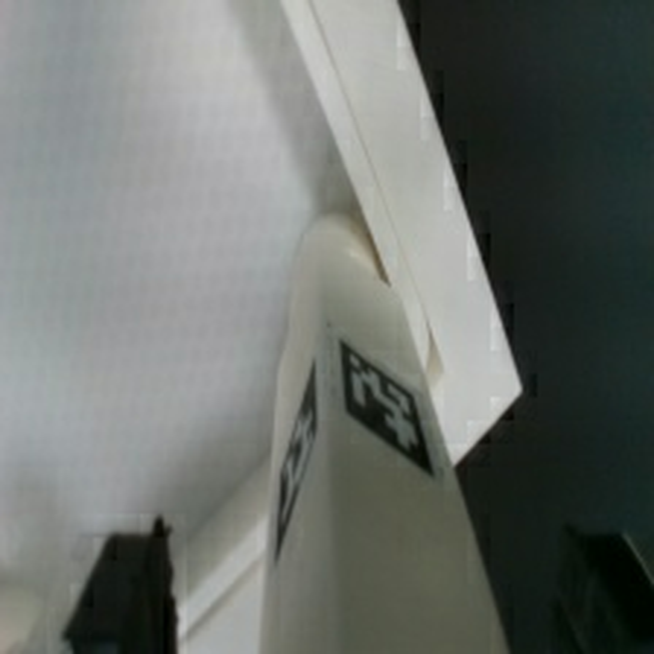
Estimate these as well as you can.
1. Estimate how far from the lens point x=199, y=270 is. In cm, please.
roughly 17.0 centimeters
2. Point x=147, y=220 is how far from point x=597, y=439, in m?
roughly 0.186 meters
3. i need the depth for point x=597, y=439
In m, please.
roughly 0.195 meters
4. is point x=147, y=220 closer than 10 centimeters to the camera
no
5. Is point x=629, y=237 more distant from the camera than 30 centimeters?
no
